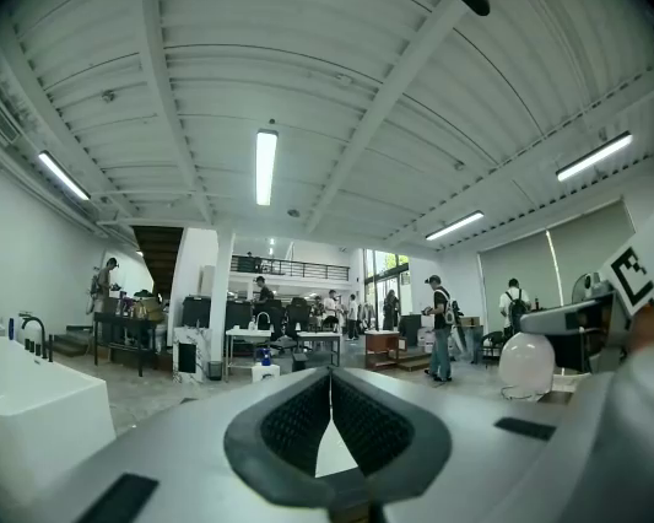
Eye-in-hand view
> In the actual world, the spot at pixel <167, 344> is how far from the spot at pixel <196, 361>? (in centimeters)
117.7 centimeters
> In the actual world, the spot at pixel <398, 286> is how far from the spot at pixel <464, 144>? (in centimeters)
484.6 centimeters
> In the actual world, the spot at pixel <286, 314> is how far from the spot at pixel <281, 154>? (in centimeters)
305.3 centimeters
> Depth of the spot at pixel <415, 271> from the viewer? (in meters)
5.905 meters
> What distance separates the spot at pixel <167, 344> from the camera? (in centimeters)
269.5 centimeters
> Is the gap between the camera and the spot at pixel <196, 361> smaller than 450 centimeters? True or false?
True
